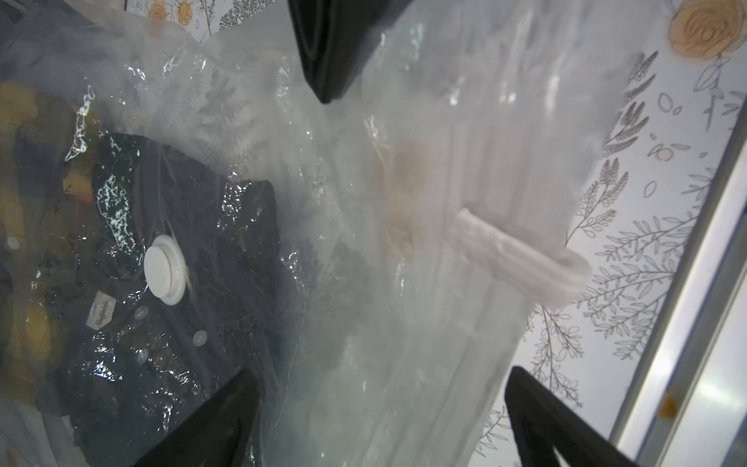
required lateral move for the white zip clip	right
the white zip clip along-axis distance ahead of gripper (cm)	6.4
